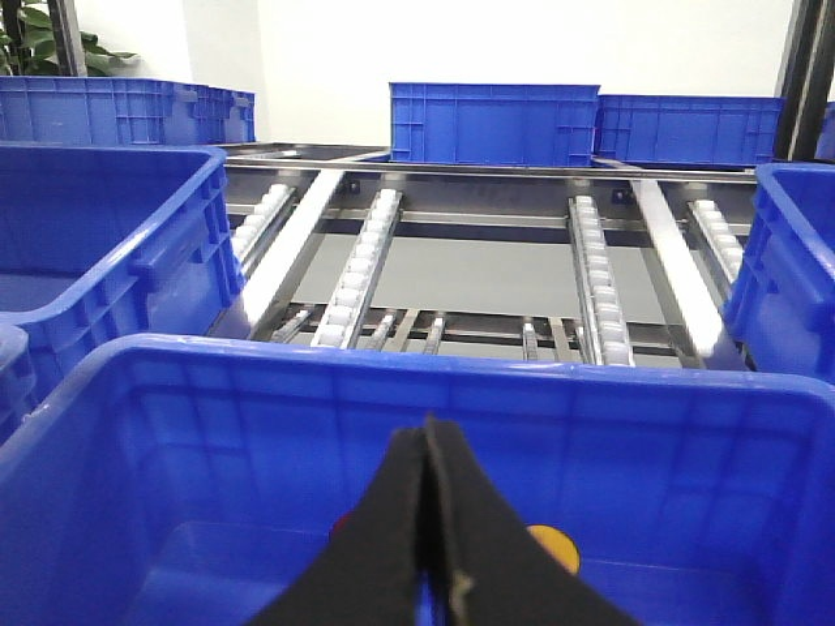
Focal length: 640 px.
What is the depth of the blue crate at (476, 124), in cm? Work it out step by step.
Real span ≈ 42.2 cm
Edge pixels: (391, 124), (592, 126)
Apparent span = sqrt((592 - 391)^2 + (126 - 124)^2) = 201 px
Distance from the camera = focal length * real span / apparent span = 640 * 42.2 / 201 = 134.4 cm
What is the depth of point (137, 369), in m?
0.394
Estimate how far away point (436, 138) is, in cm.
138.7
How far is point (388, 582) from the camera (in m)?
0.069
